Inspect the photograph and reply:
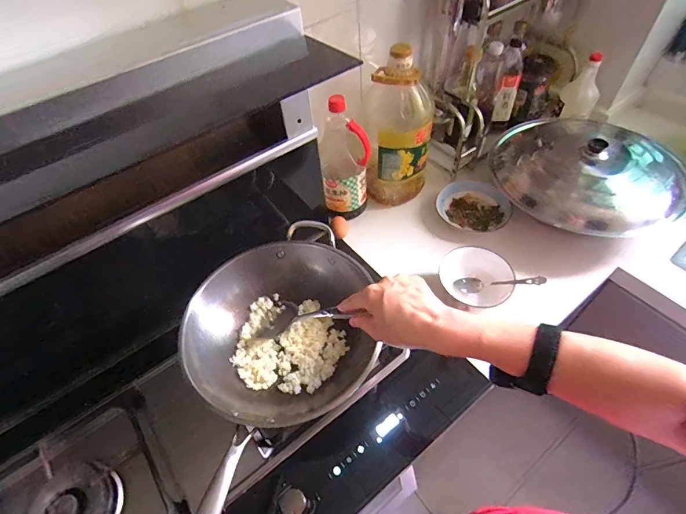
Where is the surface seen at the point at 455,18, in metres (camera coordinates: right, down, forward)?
(0.234, -0.498, 0.788)

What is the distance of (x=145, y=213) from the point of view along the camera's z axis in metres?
0.877

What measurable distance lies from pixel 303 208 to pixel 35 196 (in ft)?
1.813

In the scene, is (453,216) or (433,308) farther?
(453,216)

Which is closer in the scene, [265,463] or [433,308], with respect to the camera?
[433,308]

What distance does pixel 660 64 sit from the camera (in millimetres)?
1055

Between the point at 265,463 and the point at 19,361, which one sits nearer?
the point at 265,463

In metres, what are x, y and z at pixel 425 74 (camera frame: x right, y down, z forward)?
(0.200, -0.441, 0.914)

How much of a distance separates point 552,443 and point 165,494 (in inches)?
50.48

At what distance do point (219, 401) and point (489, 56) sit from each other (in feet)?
3.080

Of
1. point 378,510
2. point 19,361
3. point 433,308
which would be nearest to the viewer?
point 433,308

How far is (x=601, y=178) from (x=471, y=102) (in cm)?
33.7

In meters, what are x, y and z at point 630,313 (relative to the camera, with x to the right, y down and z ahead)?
(0.632, 0.124, 0.830)

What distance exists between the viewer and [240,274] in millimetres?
730

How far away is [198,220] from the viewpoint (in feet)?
2.975

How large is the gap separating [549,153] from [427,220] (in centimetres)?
30.6

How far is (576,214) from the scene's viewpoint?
30.60 inches

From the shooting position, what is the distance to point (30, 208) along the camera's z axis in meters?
0.770

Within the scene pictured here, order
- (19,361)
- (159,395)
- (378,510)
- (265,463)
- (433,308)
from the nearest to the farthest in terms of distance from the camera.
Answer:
(433,308) < (265,463) < (159,395) < (19,361) < (378,510)

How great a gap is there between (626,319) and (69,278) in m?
1.250

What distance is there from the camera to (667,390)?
31.6cm

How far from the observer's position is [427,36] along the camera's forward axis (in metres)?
0.844

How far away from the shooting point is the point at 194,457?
65.0 centimetres
